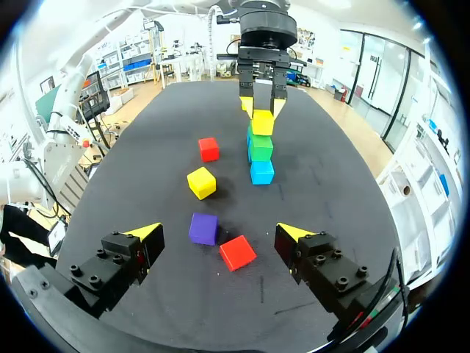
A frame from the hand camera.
If a sonar at the camera pinged, whose echo would come back first, the purple cube seen at x=203, y=229 or the red cube seen at x=208, y=145? the purple cube
Moving straight at a fixed speed, which of the red cube seen at x=208, y=145 or the purple cube seen at x=203, y=229 would take the camera more seconds to touch? the red cube
